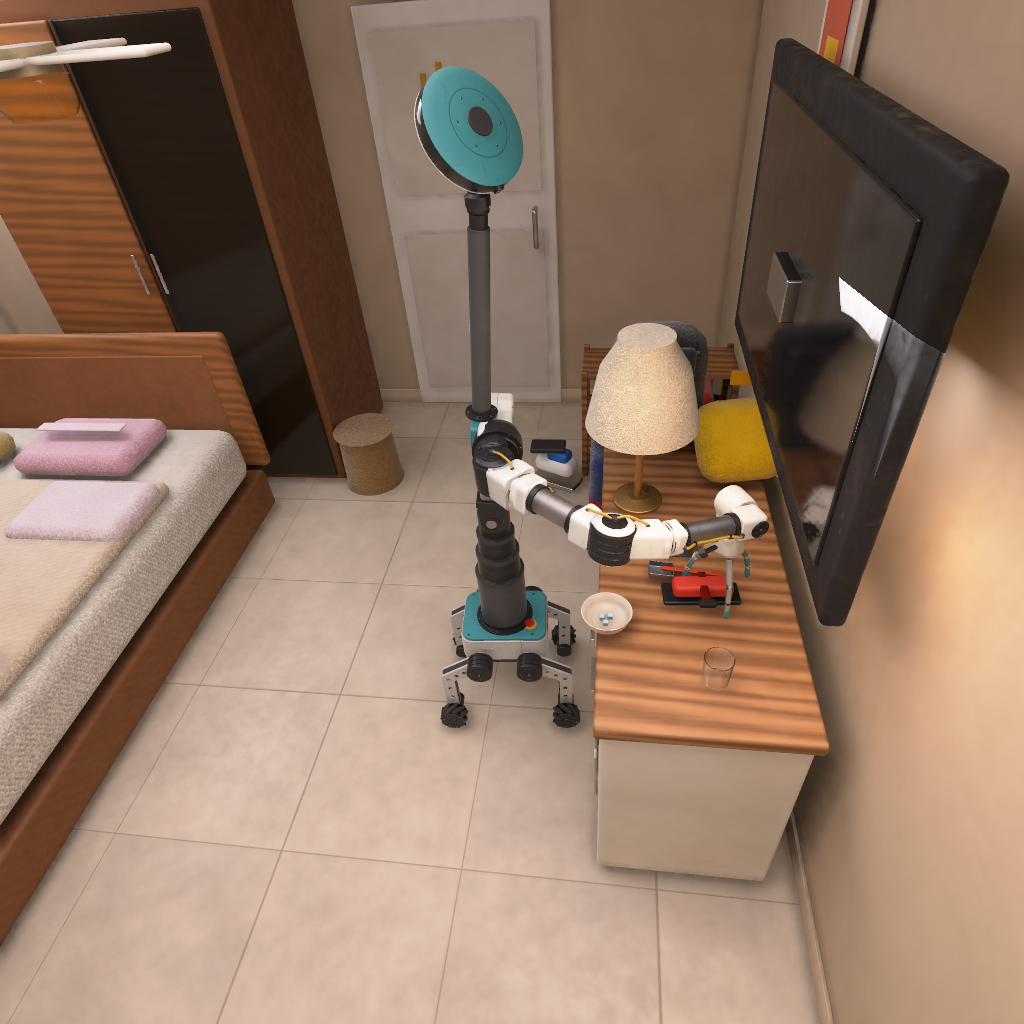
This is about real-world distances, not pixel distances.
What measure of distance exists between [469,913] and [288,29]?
3558 mm

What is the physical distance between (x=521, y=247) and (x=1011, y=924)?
337.6 cm

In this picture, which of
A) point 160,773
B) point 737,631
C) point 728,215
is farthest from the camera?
point 728,215

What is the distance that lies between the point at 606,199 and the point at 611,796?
2.867 meters

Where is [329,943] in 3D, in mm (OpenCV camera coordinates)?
(-537, 1270, 1980)

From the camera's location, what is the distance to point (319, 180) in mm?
3303

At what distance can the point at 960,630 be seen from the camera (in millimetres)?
1132

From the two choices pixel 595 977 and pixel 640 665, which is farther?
pixel 595 977

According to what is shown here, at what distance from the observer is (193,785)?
2398 mm

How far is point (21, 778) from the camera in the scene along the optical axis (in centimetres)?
211.9

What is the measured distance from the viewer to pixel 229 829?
226.5 cm

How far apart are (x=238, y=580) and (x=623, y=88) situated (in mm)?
2914

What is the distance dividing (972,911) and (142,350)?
11.474 ft

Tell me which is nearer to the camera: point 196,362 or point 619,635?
point 619,635

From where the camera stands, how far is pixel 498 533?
2071 mm

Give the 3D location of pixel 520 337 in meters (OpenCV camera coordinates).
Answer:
(0.050, -1.021, 3.937)

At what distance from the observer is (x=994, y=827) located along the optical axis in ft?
3.344

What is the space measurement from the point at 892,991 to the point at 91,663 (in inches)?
99.51

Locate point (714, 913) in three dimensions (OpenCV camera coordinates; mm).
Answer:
(592, 1173, 1966)

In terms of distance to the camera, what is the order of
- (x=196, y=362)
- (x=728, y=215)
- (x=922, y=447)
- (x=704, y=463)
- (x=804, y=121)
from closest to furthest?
(x=922, y=447), (x=804, y=121), (x=704, y=463), (x=196, y=362), (x=728, y=215)

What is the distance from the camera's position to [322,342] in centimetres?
338.5

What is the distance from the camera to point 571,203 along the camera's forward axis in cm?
345.8

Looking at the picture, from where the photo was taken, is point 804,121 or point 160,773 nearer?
point 804,121
